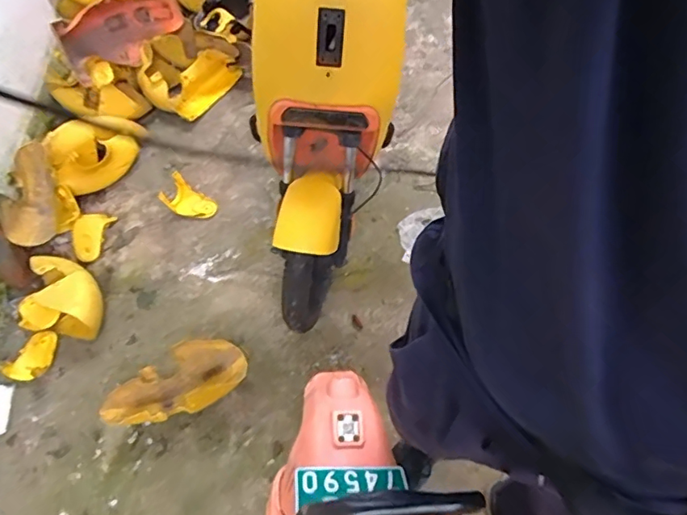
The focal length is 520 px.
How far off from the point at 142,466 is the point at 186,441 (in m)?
0.12

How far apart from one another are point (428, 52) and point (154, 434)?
176.3 centimetres

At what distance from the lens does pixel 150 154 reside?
1967 mm

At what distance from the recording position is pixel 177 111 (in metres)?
2.09

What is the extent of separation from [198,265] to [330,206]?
2.064 ft

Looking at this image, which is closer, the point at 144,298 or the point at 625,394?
the point at 625,394

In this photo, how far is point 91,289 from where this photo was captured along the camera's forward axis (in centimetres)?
149.9

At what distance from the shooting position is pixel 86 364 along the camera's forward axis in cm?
149.3

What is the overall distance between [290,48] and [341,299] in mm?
739

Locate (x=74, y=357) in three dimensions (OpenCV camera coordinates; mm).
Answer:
(-765, 286, 1508)

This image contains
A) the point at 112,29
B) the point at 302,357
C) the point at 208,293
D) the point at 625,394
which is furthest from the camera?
the point at 112,29

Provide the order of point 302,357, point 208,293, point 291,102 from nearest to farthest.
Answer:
point 291,102, point 302,357, point 208,293

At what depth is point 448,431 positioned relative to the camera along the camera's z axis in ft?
1.70

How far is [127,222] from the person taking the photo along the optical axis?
179.0 cm

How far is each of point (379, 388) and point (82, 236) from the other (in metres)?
1.05

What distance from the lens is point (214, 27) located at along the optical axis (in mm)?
2219

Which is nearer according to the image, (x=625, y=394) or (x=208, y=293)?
(x=625, y=394)

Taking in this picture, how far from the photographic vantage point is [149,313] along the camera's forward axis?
1.57 metres

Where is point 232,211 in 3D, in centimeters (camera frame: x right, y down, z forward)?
(-37.4, -15.7, 177.7)

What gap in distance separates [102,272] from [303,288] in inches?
32.76

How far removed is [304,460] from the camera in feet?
3.03

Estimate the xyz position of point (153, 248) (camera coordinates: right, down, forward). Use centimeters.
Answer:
(-61.8, -3.0, 171.8)

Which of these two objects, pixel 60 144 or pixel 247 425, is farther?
pixel 60 144
